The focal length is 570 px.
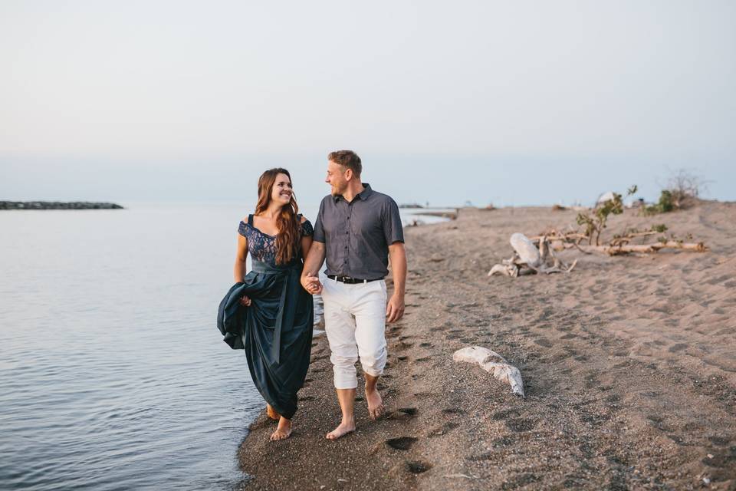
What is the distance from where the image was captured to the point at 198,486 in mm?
4176

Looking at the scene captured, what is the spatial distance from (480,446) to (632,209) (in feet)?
85.8

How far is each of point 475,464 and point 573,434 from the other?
79 centimetres

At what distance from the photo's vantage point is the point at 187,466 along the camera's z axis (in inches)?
180

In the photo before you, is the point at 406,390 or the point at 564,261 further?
the point at 564,261

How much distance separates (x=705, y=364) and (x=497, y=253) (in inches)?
435

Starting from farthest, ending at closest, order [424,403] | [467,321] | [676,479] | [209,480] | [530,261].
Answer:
[530,261] → [467,321] → [424,403] → [209,480] → [676,479]

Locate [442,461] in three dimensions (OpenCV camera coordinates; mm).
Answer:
(506, 1462, 3875)

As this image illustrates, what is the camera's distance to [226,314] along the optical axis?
446cm

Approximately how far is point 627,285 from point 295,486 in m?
7.53

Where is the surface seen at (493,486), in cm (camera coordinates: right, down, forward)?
(75, 144, 343)

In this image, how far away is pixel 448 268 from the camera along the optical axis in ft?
47.1

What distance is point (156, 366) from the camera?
786 centimetres

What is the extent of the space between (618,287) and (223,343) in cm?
658

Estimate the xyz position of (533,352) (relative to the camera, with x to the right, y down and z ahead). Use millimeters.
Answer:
(1800, 1165, 6230)

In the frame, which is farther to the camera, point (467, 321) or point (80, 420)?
point (467, 321)

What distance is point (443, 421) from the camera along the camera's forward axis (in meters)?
4.54

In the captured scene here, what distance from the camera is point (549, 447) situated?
382 cm

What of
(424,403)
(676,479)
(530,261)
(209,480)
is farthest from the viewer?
(530,261)

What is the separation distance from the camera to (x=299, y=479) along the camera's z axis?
3957 millimetres

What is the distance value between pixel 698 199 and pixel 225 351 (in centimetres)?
2072

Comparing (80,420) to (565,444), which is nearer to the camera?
(565,444)

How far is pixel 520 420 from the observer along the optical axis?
4332mm
